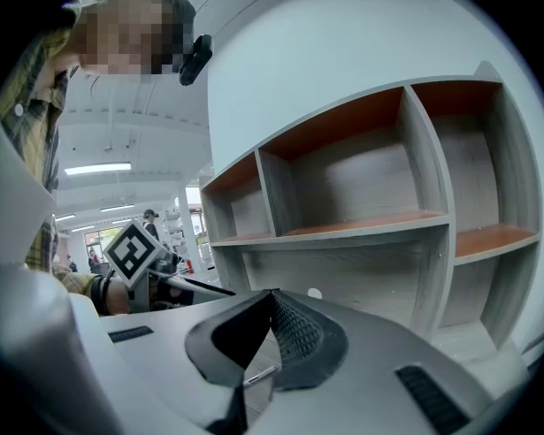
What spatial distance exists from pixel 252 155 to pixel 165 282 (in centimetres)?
30.5

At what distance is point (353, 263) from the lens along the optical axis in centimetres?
30.5

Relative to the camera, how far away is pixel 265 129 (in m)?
0.41

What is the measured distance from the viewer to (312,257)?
14.73 inches

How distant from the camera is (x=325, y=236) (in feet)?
0.70

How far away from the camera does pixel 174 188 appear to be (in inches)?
136.63

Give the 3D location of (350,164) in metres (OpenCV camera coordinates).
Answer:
(0.190, -0.129, 0.285)

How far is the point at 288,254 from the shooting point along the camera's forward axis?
424mm

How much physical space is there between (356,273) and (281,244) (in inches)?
9.14

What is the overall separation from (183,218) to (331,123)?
408.7 centimetres

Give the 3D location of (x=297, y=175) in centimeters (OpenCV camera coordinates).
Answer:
(7.4, -12.2, 37.3)

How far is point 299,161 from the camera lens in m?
0.36

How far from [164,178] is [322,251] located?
397.9 centimetres

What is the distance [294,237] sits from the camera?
251 mm

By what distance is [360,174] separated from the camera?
0.901ft

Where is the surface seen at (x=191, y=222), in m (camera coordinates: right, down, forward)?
(-2.282, 0.125, 3.455)

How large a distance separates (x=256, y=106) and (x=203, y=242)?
4.10 meters

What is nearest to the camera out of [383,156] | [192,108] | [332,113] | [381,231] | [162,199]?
[381,231]

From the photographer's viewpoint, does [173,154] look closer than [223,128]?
No

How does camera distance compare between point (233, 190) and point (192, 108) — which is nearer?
point (233, 190)

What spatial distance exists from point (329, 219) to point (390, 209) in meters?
0.15

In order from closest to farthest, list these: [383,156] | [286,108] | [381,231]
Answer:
[381,231] < [383,156] < [286,108]

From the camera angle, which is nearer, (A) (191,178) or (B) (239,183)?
(B) (239,183)
